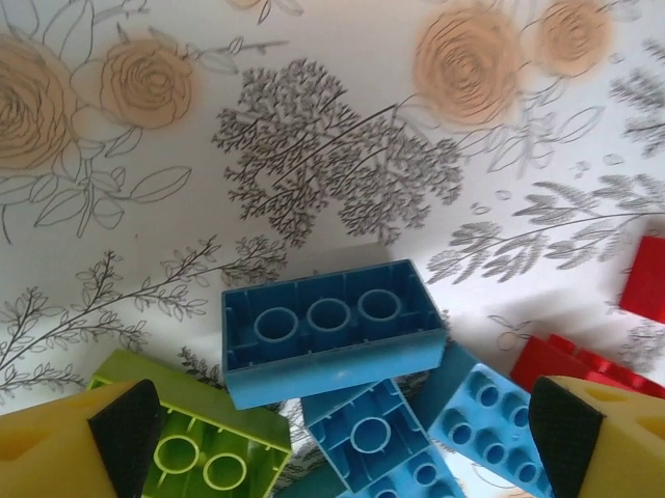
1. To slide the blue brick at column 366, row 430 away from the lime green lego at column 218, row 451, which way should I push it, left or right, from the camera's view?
right
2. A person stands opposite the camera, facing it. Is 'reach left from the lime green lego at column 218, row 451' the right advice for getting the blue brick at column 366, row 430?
yes
